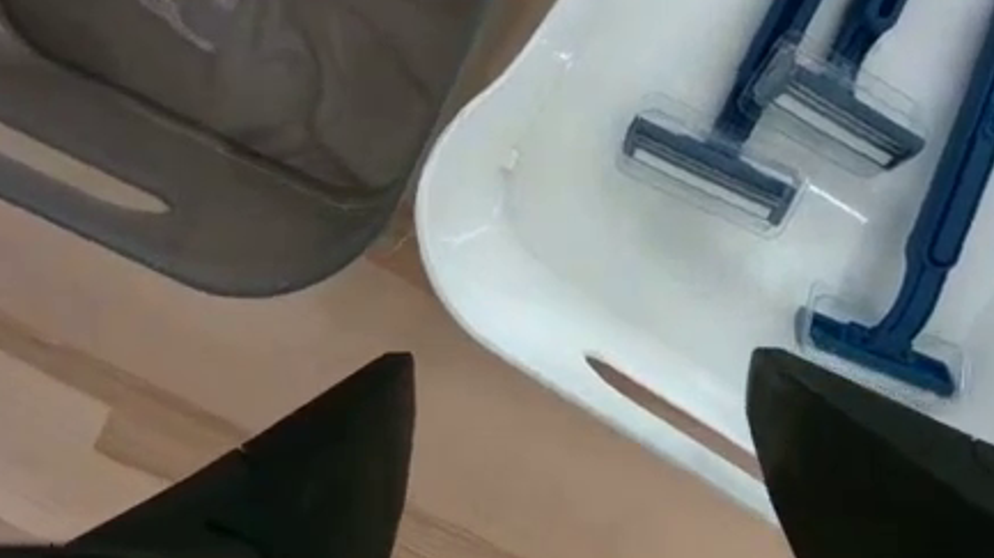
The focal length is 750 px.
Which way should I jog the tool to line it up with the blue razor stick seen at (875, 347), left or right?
right
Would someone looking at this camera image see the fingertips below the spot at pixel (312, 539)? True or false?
false
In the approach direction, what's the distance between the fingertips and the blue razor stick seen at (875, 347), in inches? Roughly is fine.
3 inches
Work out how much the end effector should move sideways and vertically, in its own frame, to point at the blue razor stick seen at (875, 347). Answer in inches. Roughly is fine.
right: 3 inches / down: 1 inch
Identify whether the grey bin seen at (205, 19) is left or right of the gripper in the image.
left
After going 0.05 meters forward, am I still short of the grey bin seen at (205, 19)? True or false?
true
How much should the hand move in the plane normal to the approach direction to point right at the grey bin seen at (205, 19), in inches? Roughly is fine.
left: 4 inches / up: 2 inches
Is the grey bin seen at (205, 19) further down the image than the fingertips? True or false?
false
